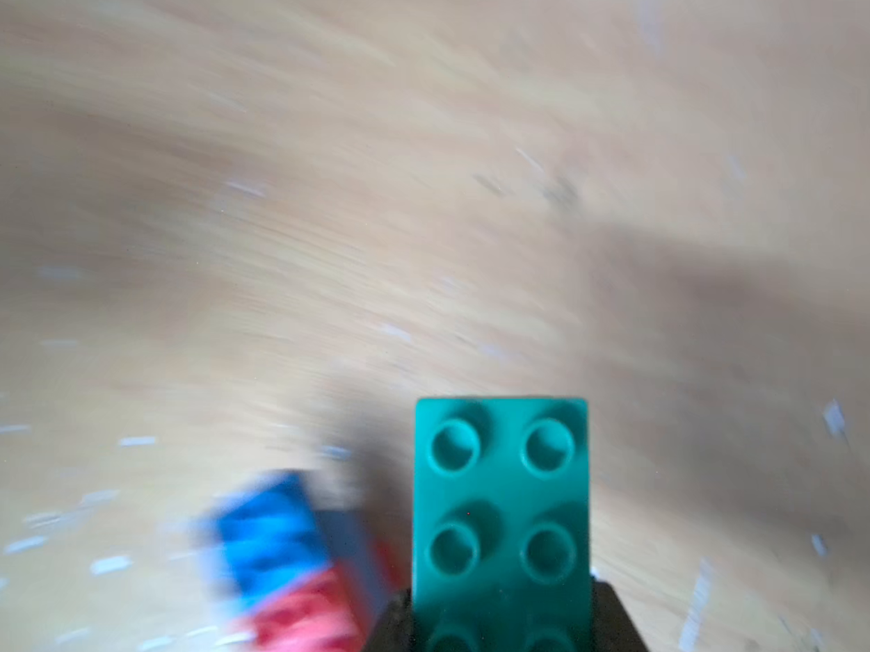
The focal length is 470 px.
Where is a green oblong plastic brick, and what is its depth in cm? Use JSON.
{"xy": [502, 586], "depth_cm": 7.8}
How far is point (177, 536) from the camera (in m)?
0.211
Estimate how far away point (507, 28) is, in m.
0.238
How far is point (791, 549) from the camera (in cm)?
17.2
